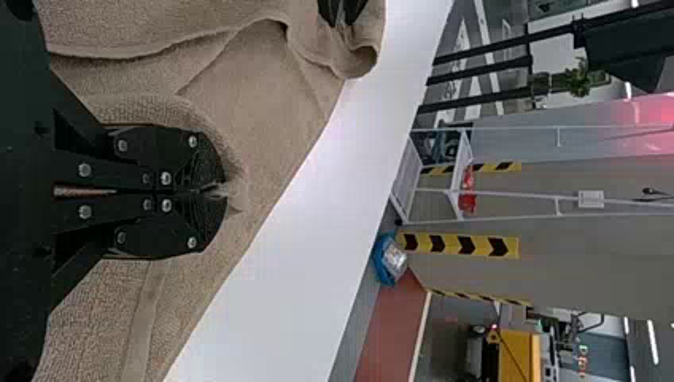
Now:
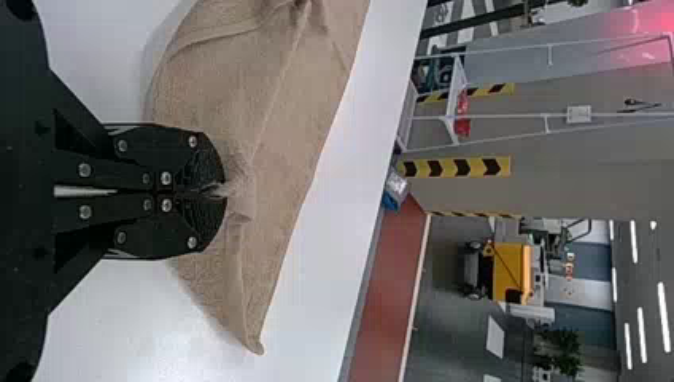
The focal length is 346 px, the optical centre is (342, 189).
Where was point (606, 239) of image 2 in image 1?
[621, 332]
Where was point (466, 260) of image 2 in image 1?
[469, 346]
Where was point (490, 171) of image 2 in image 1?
[496, 251]
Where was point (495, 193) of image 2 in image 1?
[502, 276]
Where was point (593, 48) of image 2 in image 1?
[603, 134]
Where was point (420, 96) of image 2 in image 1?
[425, 167]
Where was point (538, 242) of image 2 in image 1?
[547, 330]
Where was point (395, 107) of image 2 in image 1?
[385, 176]
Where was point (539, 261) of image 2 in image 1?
[549, 352]
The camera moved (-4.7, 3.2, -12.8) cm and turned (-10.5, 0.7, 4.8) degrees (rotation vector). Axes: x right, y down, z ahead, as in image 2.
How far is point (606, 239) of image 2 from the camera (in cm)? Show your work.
Same point in image 1: (621, 332)
Lens distortion: small
With the camera's turn undone = (621, 332) rotated by (10.5, -0.7, -4.8) degrees = (608, 240)
Disparity in x = 608 - 606 = 2 px, too small to triangulate
Depth ~ 1177.7 cm
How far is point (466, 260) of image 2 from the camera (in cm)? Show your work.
Same point in image 1: (469, 346)
Lens distortion: small
With the camera's turn undone = (469, 346) rotated by (10.5, -0.7, -4.8) degrees = (466, 264)
Disparity in y = 264 - 260 = 4 px, too small to triangulate
Depth ~ 470.1 cm
